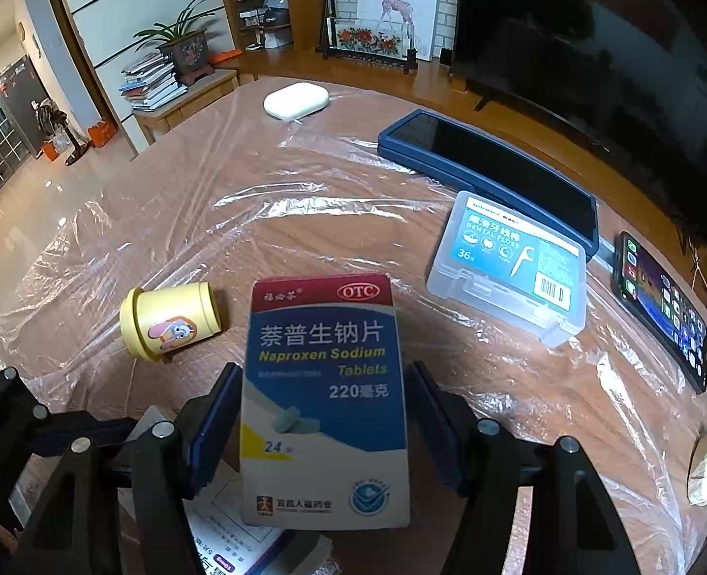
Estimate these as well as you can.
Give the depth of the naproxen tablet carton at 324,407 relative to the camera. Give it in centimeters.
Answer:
7.8 cm.
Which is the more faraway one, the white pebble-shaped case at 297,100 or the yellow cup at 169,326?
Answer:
The white pebble-shaped case.
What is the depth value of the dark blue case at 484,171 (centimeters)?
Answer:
16.8 cm.
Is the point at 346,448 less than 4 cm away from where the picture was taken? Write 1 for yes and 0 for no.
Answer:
0
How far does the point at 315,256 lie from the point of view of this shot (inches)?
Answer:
6.1 in.
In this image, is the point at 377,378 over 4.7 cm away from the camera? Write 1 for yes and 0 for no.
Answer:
1
